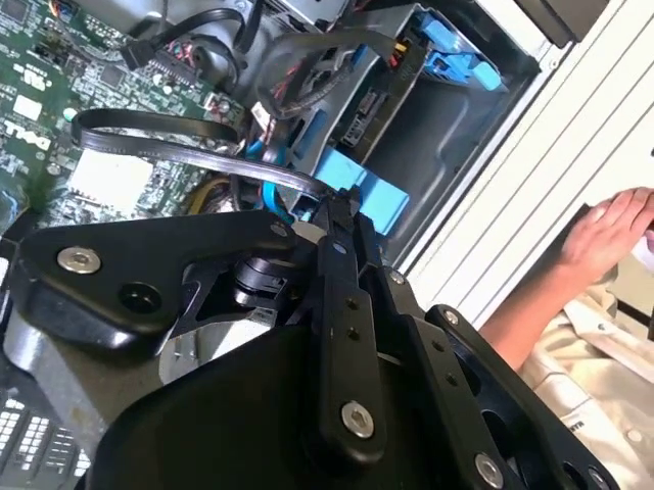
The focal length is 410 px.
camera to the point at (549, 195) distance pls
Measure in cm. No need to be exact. 44 centimetres
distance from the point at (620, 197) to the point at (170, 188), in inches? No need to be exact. 25 inches
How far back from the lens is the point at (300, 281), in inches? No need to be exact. 4 inches
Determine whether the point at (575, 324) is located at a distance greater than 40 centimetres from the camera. yes
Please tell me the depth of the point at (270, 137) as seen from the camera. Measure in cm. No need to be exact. 22 centimetres
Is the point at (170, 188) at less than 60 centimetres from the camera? yes
